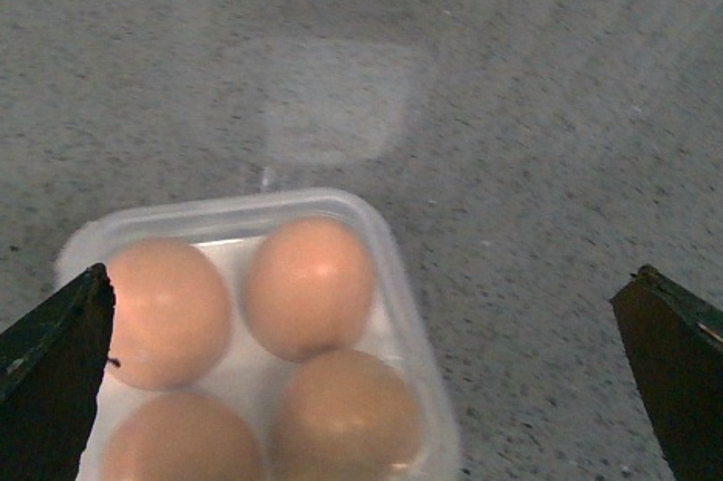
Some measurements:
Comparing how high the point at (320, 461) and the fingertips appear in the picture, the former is lower.
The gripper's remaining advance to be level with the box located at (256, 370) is 5.0 centimetres.
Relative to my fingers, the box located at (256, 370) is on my left.
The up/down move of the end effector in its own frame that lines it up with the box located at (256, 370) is 7.6 centimetres down.
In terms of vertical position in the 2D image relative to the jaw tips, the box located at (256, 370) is further down.
